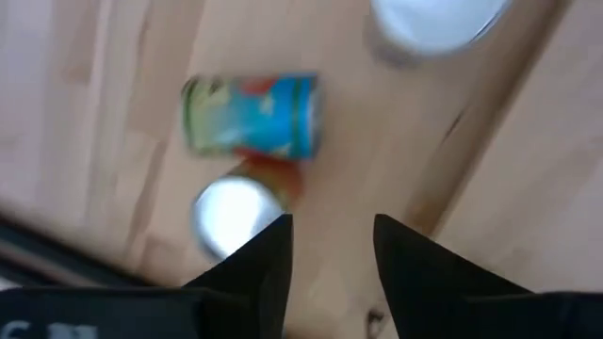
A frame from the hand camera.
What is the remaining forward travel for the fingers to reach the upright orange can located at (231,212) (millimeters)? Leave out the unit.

82

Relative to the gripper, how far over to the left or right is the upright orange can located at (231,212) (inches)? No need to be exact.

2 to the left

